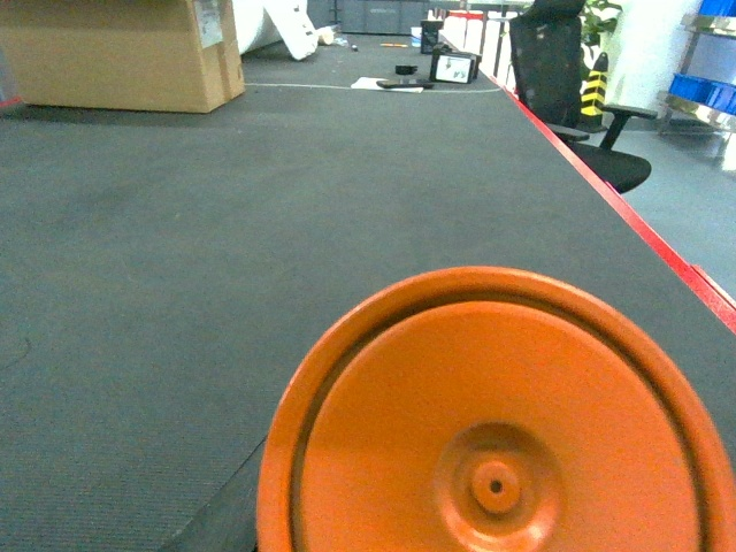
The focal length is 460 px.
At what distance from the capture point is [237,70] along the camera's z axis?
1222mm

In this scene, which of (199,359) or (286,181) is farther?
(286,181)

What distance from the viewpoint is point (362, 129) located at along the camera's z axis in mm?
1009

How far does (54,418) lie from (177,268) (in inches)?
8.41

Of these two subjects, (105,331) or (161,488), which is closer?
(161,488)

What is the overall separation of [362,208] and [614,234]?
350 mm

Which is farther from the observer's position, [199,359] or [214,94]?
[214,94]

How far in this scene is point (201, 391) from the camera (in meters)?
0.365

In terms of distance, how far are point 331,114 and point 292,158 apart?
12.80 inches

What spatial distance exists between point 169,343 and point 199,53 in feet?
2.801

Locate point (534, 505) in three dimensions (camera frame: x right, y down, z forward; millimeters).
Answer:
(26, 37, 77)

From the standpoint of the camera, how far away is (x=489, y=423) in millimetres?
80

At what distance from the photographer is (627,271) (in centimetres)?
54.3

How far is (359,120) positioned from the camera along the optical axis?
42.12 inches

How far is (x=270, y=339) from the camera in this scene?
0.418m

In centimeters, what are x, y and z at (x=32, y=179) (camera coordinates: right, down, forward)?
(-54.7, -17.1, 73.0)

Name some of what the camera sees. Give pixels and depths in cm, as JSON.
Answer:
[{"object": "round orange cap", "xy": [496, 426], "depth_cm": 8.0}, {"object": "black office chair", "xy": [565, 79], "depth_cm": 204.8}]

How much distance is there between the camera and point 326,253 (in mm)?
554
